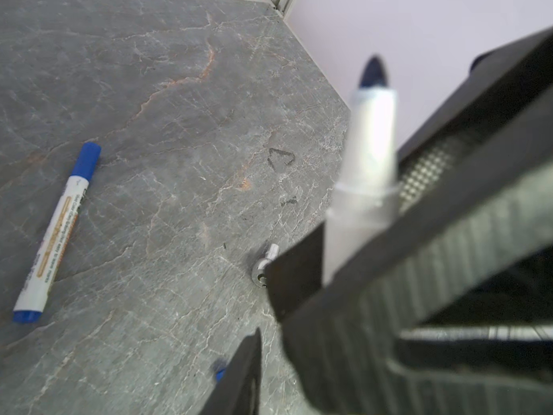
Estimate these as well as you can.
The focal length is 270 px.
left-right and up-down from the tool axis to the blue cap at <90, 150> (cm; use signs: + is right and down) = -18.2, -1.7
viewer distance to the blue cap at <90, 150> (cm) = 23.5
